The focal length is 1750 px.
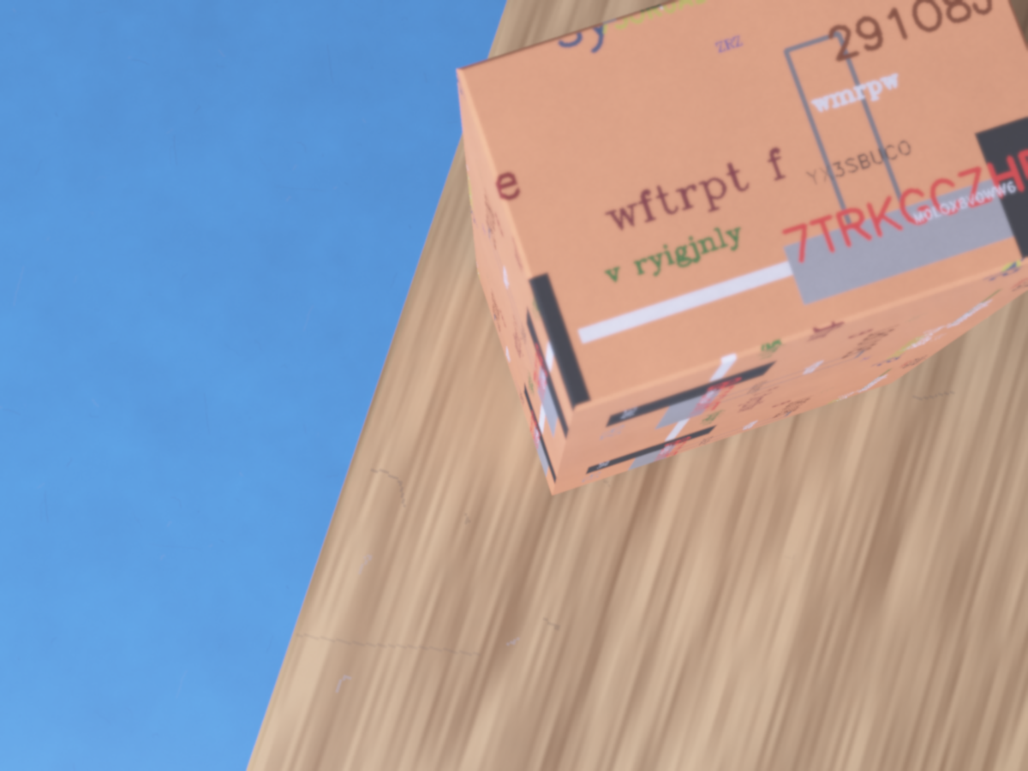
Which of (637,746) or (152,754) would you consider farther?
(152,754)

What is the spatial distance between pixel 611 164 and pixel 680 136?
1.3 centimetres

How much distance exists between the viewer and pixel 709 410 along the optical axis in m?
0.362

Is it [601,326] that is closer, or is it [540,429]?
[601,326]

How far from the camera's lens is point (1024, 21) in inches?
18.40

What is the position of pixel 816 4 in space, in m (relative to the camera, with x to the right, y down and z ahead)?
(0.051, -0.064, 0.295)

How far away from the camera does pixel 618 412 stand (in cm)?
30.8

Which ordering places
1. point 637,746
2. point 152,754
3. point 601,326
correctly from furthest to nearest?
1. point 152,754
2. point 637,746
3. point 601,326

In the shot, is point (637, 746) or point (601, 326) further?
point (637, 746)

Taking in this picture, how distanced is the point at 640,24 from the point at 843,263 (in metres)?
0.053

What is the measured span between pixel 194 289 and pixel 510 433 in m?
0.846

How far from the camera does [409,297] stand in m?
0.458

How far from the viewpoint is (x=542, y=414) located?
1.221 ft

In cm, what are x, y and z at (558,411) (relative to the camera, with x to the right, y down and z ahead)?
(0.8, 0.5, 32.1)

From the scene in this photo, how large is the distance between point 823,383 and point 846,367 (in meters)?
0.019

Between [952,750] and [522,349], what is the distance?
0.535ft

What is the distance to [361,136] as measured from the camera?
4.192 feet

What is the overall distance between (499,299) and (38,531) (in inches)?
36.04

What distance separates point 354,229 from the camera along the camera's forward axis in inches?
49.91

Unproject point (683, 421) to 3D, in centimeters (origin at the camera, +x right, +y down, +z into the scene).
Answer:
(3.5, 0.8, 36.7)

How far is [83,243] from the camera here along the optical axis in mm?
1266

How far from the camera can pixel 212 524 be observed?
4.058 ft

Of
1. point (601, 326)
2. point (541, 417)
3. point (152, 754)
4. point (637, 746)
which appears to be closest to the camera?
point (601, 326)
